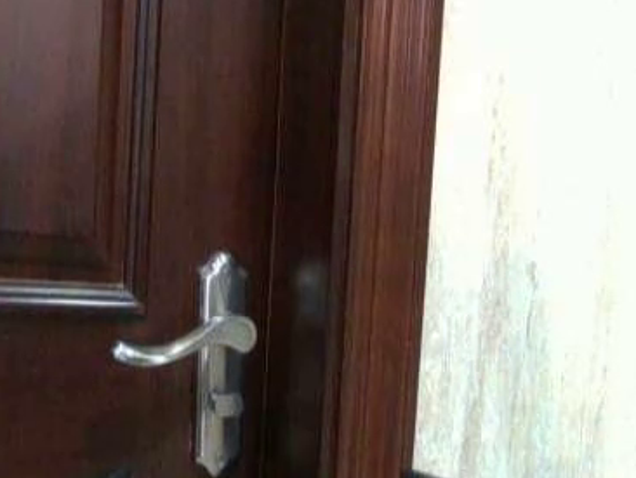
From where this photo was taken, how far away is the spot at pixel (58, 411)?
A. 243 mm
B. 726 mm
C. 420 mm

C. 420 mm

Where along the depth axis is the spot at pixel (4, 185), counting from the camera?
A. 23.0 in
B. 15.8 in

B. 15.8 in

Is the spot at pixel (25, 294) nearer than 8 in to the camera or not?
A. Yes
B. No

B. No

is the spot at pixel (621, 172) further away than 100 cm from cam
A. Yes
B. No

B. No

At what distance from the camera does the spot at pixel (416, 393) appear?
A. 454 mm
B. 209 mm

A. 454 mm

